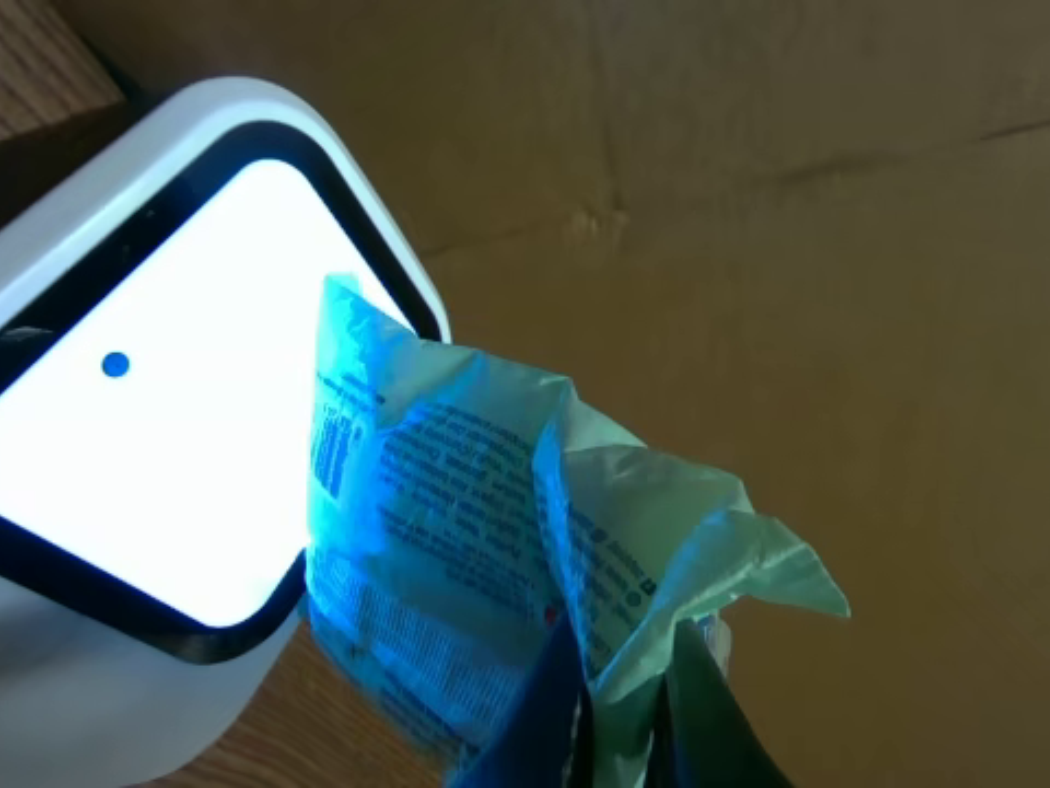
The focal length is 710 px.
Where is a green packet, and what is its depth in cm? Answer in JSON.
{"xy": [506, 517], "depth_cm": 10.5}
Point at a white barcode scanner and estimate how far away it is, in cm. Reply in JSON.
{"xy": [127, 294], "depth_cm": 10.8}
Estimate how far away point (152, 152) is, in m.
0.11
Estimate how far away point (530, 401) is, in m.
0.11
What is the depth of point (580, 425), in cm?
10.7
